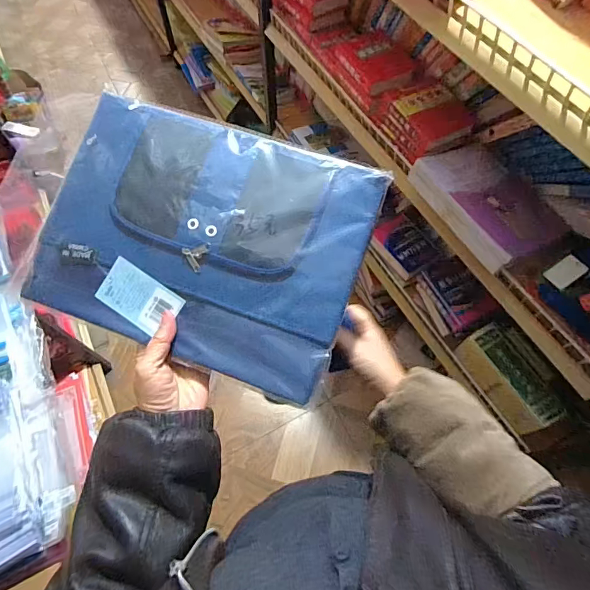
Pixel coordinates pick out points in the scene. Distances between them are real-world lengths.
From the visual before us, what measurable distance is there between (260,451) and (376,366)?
3.302ft

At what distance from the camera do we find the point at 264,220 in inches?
16.00

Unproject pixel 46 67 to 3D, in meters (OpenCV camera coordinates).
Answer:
(-1.297, -1.188, 2.090)

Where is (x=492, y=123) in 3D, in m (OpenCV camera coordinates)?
(0.349, -0.305, 0.742)

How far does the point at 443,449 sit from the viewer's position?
42.7cm

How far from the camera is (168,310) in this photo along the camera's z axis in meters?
0.416

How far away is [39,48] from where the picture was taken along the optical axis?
2.161 metres

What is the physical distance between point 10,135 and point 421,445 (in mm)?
1893

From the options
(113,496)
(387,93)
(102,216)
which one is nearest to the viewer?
(113,496)

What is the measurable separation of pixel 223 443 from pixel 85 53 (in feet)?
7.026

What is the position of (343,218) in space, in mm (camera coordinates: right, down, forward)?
(47, -74, 404)

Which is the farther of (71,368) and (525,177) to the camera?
(71,368)

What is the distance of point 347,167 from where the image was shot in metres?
0.410

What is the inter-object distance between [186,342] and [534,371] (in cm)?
73.3

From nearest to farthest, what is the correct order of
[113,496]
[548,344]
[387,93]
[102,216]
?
1. [113,496]
2. [102,216]
3. [548,344]
4. [387,93]

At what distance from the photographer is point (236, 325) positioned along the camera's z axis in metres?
0.413

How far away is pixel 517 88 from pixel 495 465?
443 millimetres

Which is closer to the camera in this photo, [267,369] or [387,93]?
[267,369]

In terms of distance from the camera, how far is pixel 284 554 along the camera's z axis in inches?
11.42

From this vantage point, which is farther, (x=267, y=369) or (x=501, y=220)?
(x=501, y=220)

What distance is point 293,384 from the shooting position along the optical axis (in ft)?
1.317

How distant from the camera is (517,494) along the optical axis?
39.1 centimetres

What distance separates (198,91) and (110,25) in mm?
829
